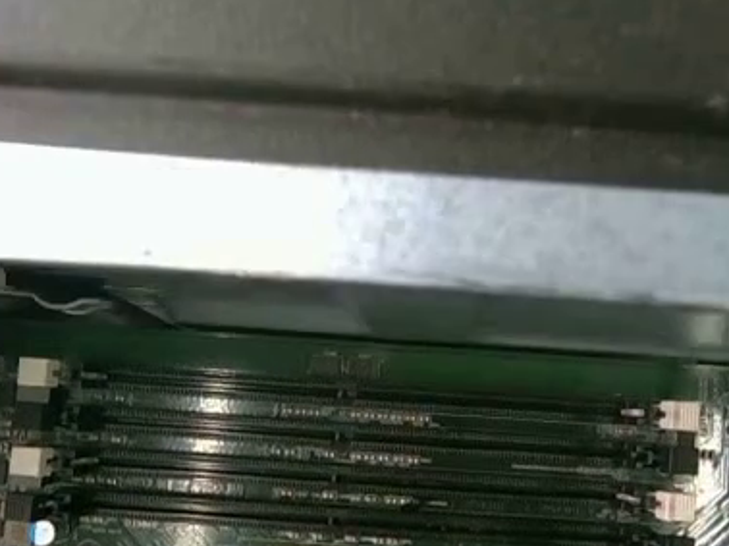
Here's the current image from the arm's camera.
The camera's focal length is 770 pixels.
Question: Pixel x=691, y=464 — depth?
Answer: It's roughly 16.5 cm from the lens.

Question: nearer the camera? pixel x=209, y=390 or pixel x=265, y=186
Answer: Pixel x=265, y=186 is closest.

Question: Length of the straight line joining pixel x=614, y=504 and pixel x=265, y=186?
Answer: About 16.1 cm, straight-line.

